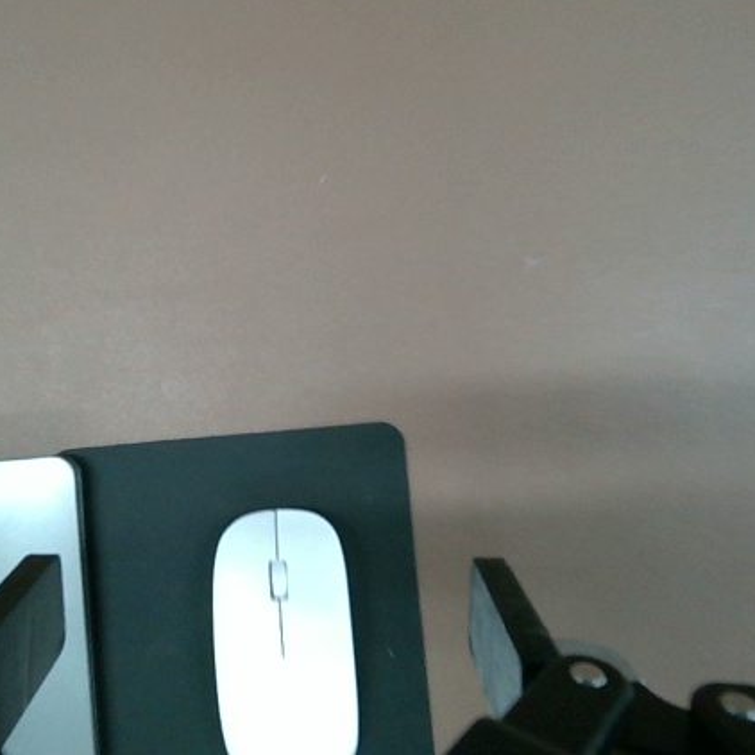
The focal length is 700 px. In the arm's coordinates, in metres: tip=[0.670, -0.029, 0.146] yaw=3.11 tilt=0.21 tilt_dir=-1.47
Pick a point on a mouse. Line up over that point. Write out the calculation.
Mouse: pixel (281, 603)
Going straight down, the gripper lands at: (297, 515)
Error right in the image ≈ -0.008 m
Error up in the image ≈ -0.037 m
Image right, in the arm's axes = (cos(yaw), sin(yaw)) = (cos(3.11), sin(3.11)) = (-1.000, 0.032)
Image up, in the arm's axes = (-sin(yaw), cos(yaw)) = (-0.032, -1.000)
Move = error right × image right + error up × image up = -0.008 × (-1.000, 0.032) + (-0.037) × (-0.032, -1.000) = (0.009, 0.037) m
New position = tip + move = (0.670, -0.029) + (0.009, 0.037) = (0.679, 0.008) m
Distance to move = √(0.009² + 0.037²) = 0.038 m
Already lined up (within 0.02 m)? 0.038 ≥ 0.02, so no
